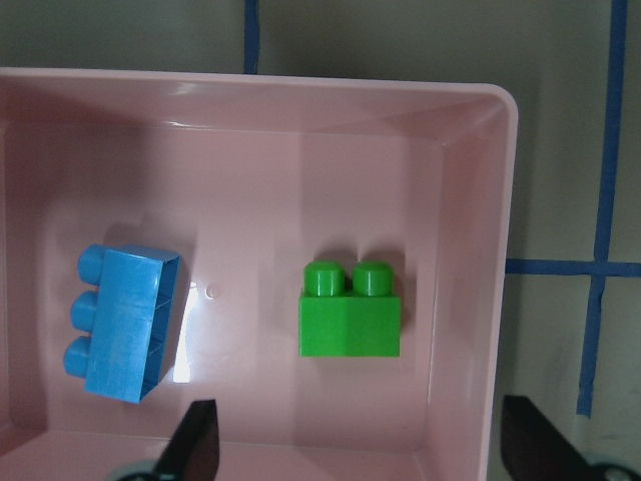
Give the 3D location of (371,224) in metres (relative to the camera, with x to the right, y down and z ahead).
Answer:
(0.030, -0.008, 0.315)

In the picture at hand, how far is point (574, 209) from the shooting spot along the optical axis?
314mm

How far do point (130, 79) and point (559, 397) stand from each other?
335mm

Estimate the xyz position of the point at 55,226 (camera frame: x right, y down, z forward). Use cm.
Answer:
(-18.8, -0.7, 32.0)

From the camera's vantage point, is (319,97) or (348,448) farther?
(348,448)

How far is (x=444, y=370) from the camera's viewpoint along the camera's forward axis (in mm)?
292

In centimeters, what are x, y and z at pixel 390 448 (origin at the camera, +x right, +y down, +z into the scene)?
(4.5, 15.1, 33.1)

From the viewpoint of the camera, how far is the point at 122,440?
0.331 metres

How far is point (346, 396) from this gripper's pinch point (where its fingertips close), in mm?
177

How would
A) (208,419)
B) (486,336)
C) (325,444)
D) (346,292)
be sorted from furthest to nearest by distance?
(325,444) → (346,292) → (486,336) → (208,419)

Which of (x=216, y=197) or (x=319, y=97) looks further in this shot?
(x=216, y=197)

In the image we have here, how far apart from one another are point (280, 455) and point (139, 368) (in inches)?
4.57

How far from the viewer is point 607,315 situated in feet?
1.050

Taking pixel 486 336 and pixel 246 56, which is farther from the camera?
pixel 246 56

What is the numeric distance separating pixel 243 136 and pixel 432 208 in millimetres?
136

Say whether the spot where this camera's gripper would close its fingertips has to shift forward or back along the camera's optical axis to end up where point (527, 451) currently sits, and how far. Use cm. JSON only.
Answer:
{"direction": "back", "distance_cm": 3.3}

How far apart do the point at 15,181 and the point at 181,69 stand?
139 mm

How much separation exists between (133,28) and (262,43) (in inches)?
3.45

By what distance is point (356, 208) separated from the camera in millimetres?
314

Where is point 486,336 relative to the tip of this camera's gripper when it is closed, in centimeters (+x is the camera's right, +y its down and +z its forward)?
(6.6, -1.3, 6.3)

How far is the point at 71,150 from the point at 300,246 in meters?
0.170

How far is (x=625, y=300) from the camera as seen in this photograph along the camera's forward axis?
0.319 m

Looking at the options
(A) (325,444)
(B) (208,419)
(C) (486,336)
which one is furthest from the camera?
(A) (325,444)

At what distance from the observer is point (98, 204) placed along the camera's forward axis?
31.8cm

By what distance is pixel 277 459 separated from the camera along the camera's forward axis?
0.320 meters

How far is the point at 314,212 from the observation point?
0.315 meters

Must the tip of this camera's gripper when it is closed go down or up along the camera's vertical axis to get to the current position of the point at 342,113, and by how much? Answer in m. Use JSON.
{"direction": "up", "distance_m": 0.128}
